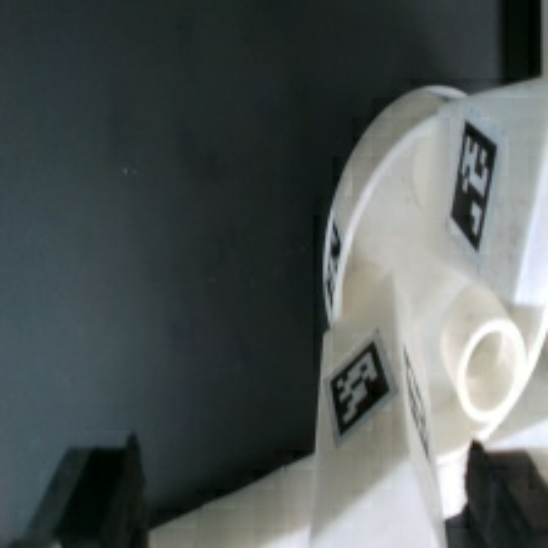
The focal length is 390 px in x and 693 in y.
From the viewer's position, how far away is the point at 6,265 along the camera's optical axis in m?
0.191

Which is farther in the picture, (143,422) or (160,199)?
(143,422)

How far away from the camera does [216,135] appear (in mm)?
183

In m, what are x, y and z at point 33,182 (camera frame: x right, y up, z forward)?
(-0.115, 0.023, 0.182)

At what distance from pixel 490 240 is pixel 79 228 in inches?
6.92

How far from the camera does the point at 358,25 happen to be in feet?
0.577

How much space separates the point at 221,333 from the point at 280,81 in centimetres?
8.0

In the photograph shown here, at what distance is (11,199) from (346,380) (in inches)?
6.40

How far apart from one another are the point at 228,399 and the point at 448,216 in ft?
0.418

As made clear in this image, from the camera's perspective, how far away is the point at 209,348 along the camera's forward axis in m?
0.207

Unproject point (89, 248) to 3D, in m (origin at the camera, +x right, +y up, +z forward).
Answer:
(-0.093, 0.006, 0.191)

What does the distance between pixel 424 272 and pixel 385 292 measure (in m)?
0.034

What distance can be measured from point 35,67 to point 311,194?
0.424 feet

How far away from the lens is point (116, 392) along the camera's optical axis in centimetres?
20.9

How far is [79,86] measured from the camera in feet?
0.572

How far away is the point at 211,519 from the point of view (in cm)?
22.1

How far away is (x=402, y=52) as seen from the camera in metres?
0.180

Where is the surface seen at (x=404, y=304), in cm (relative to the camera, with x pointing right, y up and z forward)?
(5.8, -0.9, 17.7)

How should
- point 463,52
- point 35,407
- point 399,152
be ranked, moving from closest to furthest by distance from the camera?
point 399,152 < point 463,52 < point 35,407

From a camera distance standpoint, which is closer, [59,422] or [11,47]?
[11,47]

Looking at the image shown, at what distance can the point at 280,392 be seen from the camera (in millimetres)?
216

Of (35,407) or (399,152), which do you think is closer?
(399,152)

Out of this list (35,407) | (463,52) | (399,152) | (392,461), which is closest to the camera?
(392,461)
